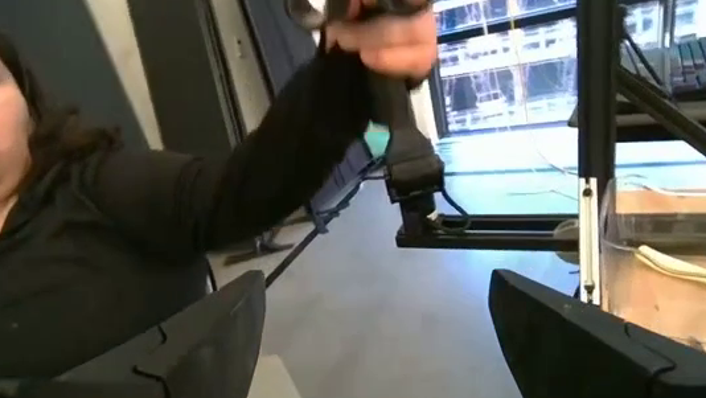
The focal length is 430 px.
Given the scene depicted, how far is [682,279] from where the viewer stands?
48.3 centimetres

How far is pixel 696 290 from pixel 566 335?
51.8 centimetres

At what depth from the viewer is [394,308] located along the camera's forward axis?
1822 millimetres

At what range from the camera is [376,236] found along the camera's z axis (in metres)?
2.454

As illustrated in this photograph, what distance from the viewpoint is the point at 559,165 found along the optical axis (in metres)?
2.628

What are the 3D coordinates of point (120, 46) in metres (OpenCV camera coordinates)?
(-1.203, -0.788, 2.202)

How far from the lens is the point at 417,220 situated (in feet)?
2.159

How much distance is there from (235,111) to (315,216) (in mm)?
806

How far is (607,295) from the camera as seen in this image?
0.485 metres

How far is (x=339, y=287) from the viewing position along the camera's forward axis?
206.4cm

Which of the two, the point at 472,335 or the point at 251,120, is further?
the point at 251,120

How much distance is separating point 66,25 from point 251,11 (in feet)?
3.147

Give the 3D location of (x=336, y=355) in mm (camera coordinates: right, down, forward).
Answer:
(-65, 610, 1654)

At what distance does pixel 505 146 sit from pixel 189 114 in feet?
7.077

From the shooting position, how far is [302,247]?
2.523 m

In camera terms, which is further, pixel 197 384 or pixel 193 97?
pixel 193 97

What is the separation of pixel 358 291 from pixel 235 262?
2.999 ft

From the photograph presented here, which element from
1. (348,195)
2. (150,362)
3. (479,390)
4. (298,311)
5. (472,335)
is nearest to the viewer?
(150,362)

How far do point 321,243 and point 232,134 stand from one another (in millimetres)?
805

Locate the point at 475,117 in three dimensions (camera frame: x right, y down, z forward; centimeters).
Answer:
(96.8, -64.7, 344.0)

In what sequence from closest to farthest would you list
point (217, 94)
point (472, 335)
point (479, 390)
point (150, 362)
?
1. point (150, 362)
2. point (479, 390)
3. point (472, 335)
4. point (217, 94)

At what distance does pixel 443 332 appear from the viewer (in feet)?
5.341
